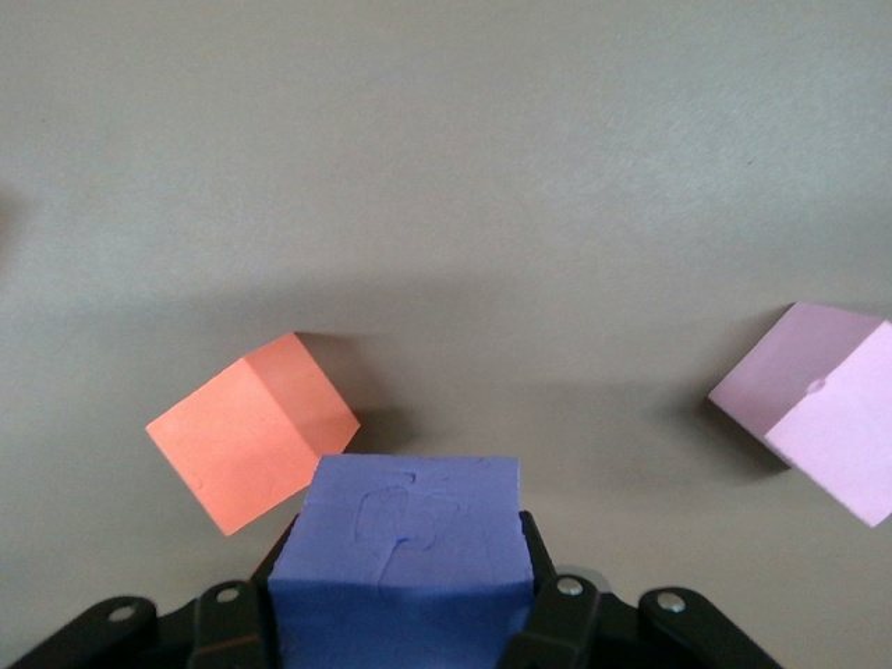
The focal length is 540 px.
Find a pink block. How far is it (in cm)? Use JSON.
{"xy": [810, 390], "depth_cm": 20.5}
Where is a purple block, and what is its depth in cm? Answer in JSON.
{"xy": [404, 570], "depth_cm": 11.5}
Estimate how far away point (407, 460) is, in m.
0.153
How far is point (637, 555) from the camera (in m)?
0.286
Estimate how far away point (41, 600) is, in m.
0.328
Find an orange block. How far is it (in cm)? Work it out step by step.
Location: (245, 439)
Endpoints: (186, 484), (329, 382)
Size in the image = √((329 - 186)² + (484 - 382)²) = 176 px
Actual size ≈ 8.0 cm
Distance from the camera = focal length × actual size / size in the image = 540 × 8.0 / 176 = 24.5 cm
